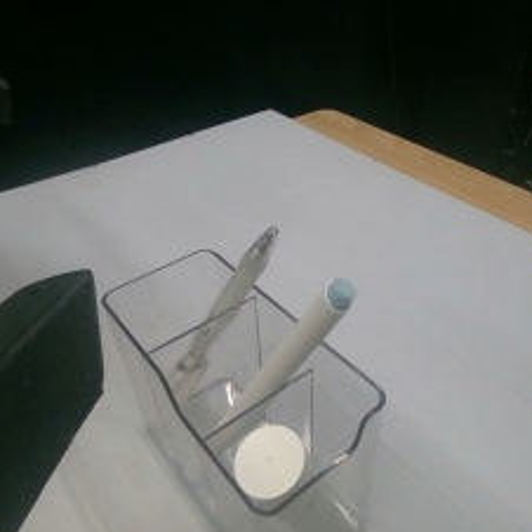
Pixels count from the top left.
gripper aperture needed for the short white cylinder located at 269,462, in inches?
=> 1.0 inches
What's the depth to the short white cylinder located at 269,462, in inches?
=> 7.3 inches
